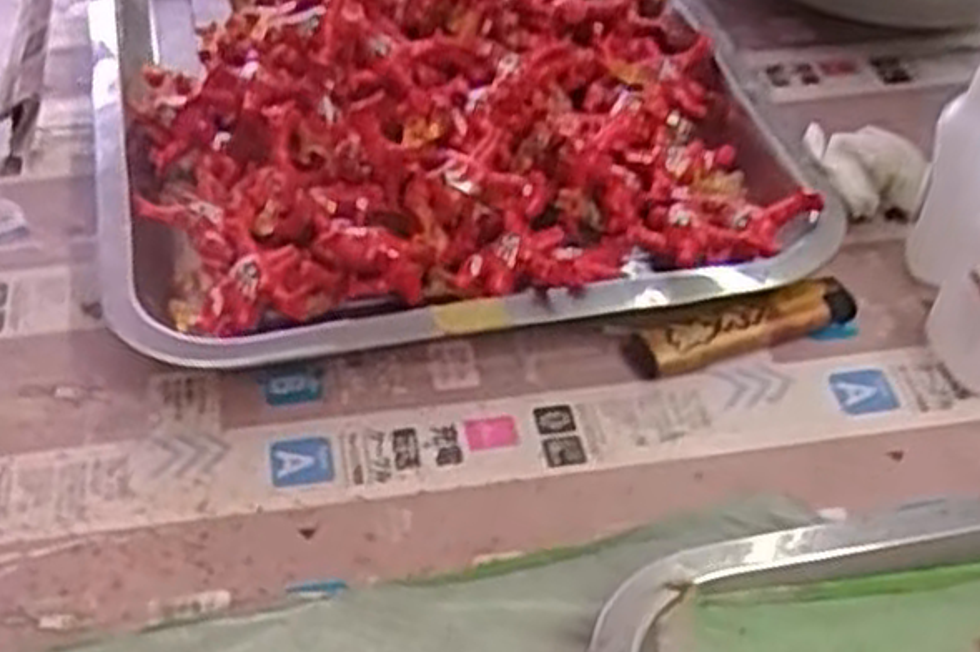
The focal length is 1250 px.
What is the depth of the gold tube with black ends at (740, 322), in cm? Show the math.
Endpoints: (630, 361), (852, 294)
True span ≈ 8.1 cm
Span in pixels = √((852 − 630)² + (361 − 294)²) = 232 px
Depth = focal length × true span / span in pixels = 1250 × 8.1 / 232 = 43.6 cm
